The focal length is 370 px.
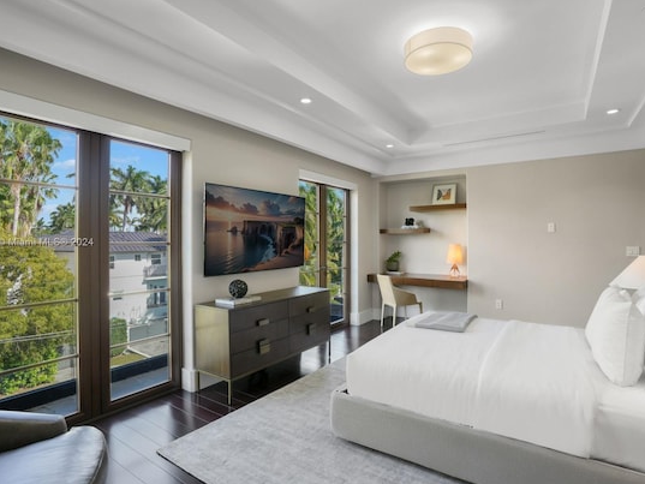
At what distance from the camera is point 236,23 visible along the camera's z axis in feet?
7.37

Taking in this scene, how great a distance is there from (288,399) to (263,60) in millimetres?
2558

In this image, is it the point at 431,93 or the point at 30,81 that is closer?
the point at 30,81

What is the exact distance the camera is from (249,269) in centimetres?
368

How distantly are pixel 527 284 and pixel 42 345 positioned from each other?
5058 mm

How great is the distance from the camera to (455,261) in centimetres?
538

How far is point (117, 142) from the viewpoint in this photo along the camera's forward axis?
2.83 meters

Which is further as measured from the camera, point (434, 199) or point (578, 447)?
point (434, 199)

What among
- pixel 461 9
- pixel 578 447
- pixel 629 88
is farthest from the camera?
pixel 629 88

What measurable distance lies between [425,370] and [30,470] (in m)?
1.80

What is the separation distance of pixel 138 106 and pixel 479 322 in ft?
10.6

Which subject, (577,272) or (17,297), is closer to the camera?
(17,297)

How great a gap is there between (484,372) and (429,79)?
2.54 m

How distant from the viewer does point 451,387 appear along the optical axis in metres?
1.98

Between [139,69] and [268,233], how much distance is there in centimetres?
184

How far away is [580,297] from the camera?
446 centimetres

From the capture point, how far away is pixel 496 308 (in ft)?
16.2

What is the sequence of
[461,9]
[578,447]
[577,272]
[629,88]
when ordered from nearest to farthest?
[578,447] → [461,9] → [629,88] → [577,272]

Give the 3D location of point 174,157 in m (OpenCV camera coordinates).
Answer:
(-1.29, -0.73, 3.23)

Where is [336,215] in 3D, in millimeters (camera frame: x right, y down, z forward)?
(218, -395, 5524)

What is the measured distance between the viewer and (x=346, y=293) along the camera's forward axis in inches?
225

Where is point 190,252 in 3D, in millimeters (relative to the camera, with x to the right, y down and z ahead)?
(-1146, 94, 3211)

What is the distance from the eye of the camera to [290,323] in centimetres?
353
